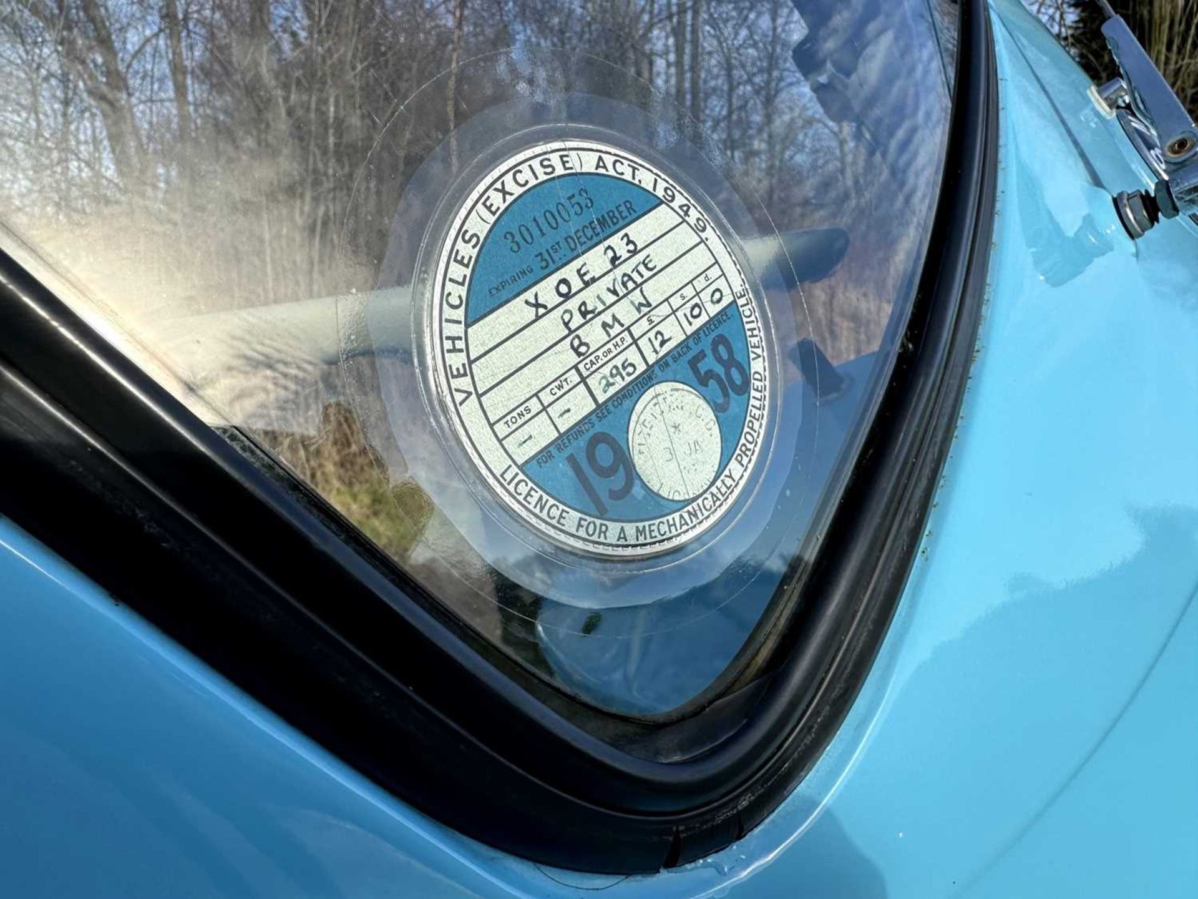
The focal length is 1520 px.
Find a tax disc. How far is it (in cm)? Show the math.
Pixel: (599, 350)
Edge pixels: (535, 145), (664, 548)
Apparent size = √((664 - 535)² + (548 - 145)²) = 423 px
Actual size ≈ 7.5 cm
Distance = focal length × actual size / apparent size = 1520 × 7.5 / 423 = 27.0 cm
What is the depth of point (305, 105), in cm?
24.3
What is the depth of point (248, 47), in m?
0.239
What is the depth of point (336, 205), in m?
0.243
